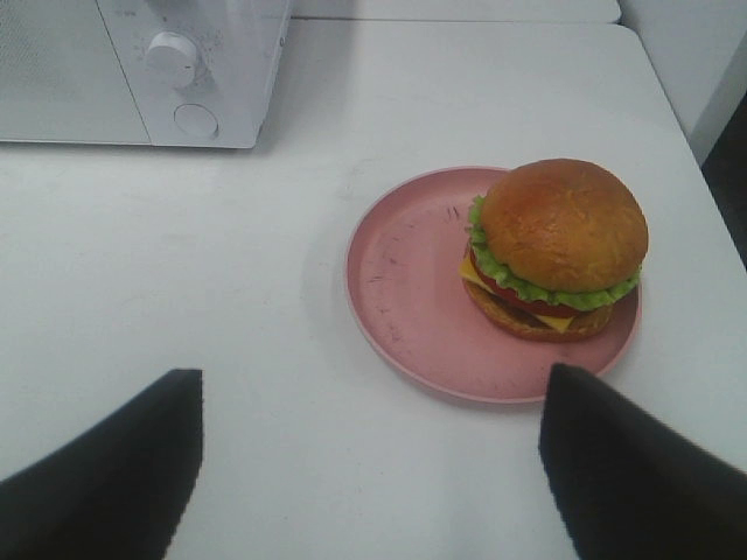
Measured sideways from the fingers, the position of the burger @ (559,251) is 4.7 inches right.
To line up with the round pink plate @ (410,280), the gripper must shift right.
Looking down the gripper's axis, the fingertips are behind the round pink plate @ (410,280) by 12.2 inches.
